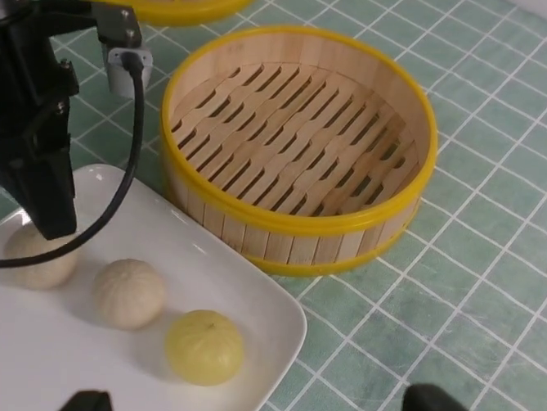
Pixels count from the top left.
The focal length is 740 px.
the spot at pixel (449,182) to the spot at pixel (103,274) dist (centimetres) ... 32.3
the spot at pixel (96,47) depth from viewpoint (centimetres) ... 73.4
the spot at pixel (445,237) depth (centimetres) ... 62.9
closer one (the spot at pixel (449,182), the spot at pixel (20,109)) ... spot at pixel (20,109)
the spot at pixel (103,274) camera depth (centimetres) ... 51.3
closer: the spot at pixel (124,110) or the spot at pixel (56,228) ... spot at pixel (56,228)
